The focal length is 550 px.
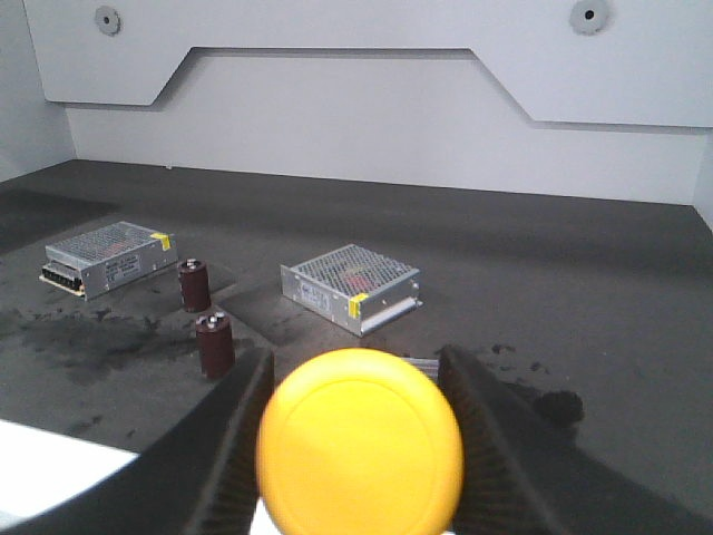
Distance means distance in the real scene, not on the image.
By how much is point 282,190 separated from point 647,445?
2.431ft

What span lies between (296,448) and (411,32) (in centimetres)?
90.0

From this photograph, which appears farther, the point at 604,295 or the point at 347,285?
the point at 604,295

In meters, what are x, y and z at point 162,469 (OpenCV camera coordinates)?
(-0.026, 0.029, 0.073)

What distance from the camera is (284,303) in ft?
2.020

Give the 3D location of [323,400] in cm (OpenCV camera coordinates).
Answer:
(-0.6, 2.7, 9.9)

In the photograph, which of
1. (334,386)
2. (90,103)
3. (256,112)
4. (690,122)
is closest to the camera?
(334,386)

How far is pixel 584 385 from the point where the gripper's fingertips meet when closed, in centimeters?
41.8

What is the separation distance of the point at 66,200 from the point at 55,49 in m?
0.359

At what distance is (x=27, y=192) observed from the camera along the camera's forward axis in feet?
3.337

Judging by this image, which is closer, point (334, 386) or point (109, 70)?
point (334, 386)

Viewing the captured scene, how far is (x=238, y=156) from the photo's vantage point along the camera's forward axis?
44.09 inches

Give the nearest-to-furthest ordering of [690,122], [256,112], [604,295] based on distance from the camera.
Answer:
[604,295] → [690,122] → [256,112]

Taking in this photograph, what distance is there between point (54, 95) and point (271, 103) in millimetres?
487

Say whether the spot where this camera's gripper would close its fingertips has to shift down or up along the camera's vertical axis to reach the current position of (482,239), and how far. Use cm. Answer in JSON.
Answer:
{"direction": "up", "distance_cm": 4.5}

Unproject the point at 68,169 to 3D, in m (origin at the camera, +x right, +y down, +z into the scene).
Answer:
(-0.600, -0.166, 1.160)

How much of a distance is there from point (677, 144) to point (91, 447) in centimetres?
89.5

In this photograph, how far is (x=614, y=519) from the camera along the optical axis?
61mm

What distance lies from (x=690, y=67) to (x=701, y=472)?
0.641m

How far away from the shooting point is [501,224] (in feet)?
2.734

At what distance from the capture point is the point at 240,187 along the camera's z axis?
1025 millimetres

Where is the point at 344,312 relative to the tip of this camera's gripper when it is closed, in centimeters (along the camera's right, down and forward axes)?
(-1.2, 3.4, 43.6)

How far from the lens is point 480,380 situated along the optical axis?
0.100 metres

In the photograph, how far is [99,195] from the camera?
0.996 metres

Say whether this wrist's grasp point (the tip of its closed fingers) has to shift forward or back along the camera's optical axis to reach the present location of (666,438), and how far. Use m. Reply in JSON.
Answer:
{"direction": "forward", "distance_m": 0.299}

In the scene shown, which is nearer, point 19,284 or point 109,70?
point 19,284

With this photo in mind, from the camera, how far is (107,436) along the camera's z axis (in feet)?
1.410
